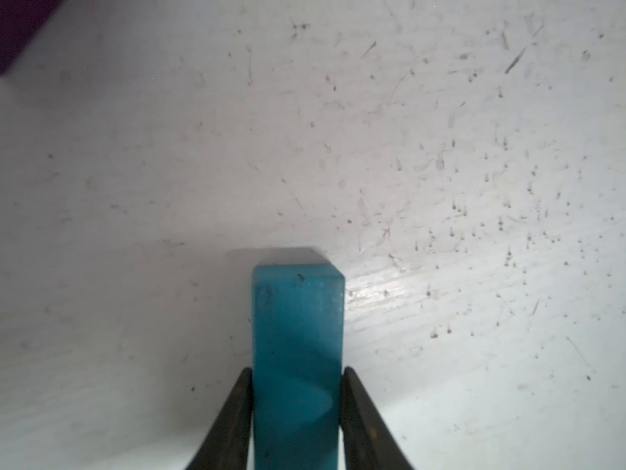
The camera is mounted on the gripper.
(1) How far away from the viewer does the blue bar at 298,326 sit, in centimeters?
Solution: 8.4 cm
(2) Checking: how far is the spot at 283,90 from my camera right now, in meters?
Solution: 0.086 m
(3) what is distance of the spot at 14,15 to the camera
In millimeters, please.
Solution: 62 mm
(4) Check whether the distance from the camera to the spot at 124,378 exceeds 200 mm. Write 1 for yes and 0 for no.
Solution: 0
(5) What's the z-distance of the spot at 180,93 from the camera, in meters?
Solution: 0.080 m
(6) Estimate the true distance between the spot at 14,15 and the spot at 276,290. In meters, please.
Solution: 0.097 m
